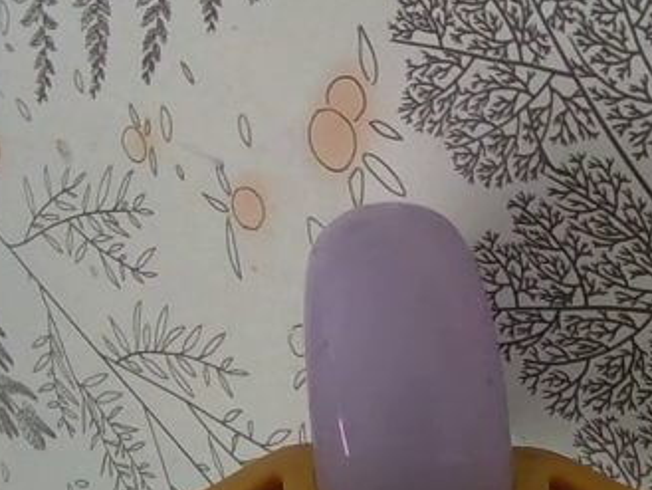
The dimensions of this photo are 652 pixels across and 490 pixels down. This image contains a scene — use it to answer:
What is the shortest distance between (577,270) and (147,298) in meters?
0.097

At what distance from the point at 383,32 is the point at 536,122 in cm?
3.0

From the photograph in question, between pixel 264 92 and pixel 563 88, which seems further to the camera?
pixel 264 92

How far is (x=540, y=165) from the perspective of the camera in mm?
110

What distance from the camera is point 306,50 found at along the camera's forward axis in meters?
0.134

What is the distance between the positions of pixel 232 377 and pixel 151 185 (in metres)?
0.043

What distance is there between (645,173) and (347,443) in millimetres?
56

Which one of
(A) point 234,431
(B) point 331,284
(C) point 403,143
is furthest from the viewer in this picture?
(A) point 234,431

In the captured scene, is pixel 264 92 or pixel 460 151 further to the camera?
pixel 264 92

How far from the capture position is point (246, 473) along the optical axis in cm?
8.8

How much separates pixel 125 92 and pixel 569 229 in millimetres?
100

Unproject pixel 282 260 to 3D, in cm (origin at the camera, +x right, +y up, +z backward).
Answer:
(-0.8, -0.3, -14.5)

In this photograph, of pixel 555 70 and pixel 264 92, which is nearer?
pixel 555 70

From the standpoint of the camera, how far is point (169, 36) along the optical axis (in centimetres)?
15.5

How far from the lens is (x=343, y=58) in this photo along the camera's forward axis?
0.424 feet

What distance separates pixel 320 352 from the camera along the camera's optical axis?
0.079 m

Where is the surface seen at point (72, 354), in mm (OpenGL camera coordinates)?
(-59, -25, -192)

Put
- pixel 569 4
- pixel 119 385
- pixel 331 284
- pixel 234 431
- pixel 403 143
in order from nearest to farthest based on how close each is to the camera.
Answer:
1. pixel 331 284
2. pixel 569 4
3. pixel 403 143
4. pixel 234 431
5. pixel 119 385

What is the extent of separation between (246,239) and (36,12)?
79mm

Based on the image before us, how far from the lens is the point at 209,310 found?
16.0 cm

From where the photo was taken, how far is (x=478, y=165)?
0.380 feet

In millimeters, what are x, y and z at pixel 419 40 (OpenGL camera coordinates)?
(15, 32, -119)

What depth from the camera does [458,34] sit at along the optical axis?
11.5 cm
